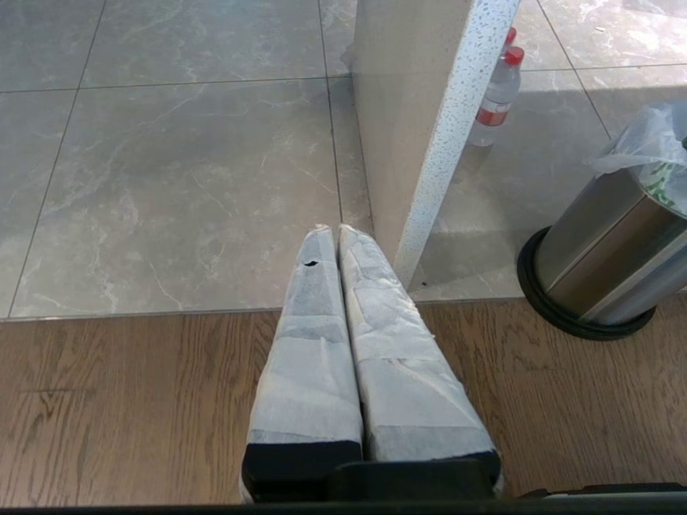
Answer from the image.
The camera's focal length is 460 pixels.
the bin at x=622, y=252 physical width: 18.9 cm
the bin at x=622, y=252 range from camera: 65.1 cm
